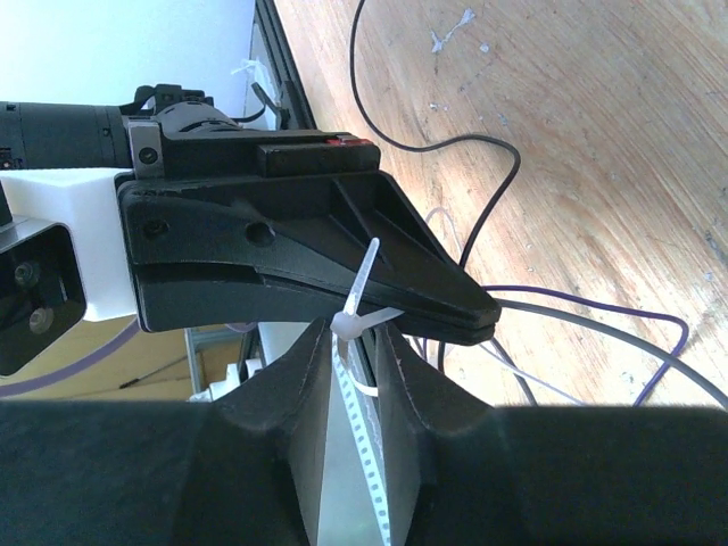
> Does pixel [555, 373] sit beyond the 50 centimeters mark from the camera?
No.
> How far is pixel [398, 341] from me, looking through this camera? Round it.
12 centimeters.
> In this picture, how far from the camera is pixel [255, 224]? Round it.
15 centimeters.
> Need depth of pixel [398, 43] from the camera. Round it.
30 centimeters.
